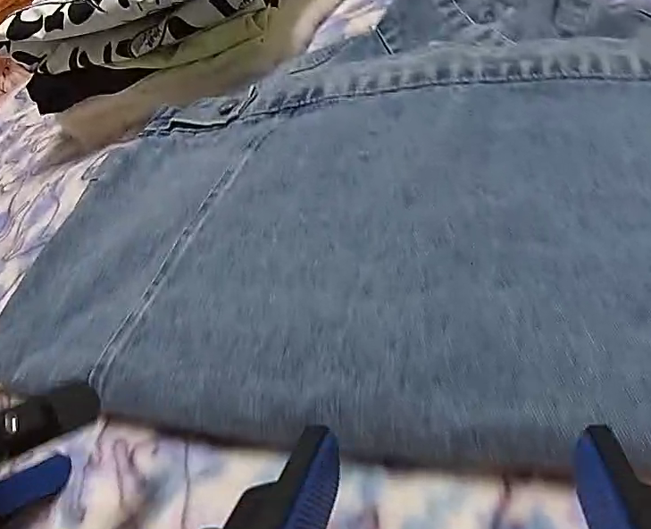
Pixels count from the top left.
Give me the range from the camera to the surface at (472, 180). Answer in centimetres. About 24.4cm.
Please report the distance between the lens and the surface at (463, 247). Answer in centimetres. About 22.1cm.
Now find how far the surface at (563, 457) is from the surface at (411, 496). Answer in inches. About 2.2in.
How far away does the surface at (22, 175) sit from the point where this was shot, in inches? About 22.0in.
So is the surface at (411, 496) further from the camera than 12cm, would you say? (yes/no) Yes.
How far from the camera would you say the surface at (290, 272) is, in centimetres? About 24.6cm.
